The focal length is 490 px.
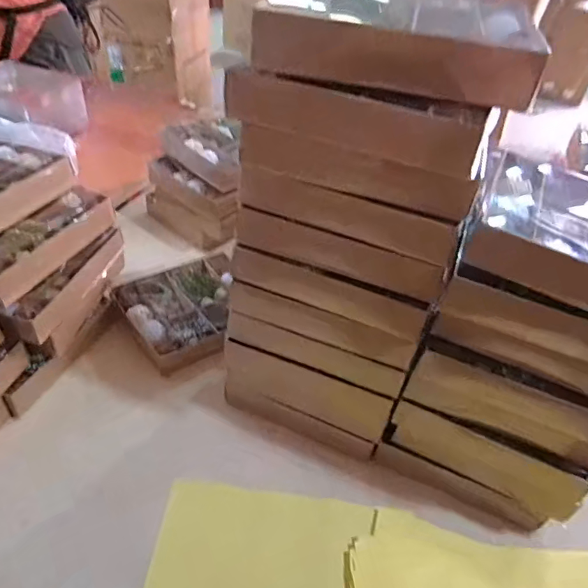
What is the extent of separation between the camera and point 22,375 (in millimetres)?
613

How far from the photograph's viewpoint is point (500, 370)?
0.47 meters

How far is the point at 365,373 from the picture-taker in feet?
1.75

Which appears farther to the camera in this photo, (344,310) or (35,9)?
(35,9)

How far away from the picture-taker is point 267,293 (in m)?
0.52

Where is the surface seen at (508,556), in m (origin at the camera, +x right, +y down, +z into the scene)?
(0.241, 0.295, 0.544)

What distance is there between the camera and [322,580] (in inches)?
20.15

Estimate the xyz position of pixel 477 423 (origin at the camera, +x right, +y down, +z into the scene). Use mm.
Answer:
(197, 139, 528)

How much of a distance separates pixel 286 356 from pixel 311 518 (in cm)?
18.9

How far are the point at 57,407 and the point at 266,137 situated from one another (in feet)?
1.55

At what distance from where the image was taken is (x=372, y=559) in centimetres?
51.7

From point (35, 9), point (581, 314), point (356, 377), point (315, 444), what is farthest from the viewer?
point (35, 9)

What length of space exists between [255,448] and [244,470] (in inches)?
1.24

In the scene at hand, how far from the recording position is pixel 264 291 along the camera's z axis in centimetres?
52.5

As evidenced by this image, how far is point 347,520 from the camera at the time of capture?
551 mm

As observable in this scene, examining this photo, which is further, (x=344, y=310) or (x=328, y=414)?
(x=328, y=414)

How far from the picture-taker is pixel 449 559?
53.2 cm

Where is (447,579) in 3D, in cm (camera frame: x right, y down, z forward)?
(16.4, 30.5, 51.5)

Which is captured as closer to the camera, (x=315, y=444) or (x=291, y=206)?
(x=291, y=206)

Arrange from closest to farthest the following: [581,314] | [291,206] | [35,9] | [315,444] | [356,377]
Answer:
[581,314], [291,206], [356,377], [315,444], [35,9]

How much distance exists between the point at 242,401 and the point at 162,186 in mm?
454

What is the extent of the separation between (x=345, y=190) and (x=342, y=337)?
16.1 cm

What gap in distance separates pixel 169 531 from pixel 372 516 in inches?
8.97
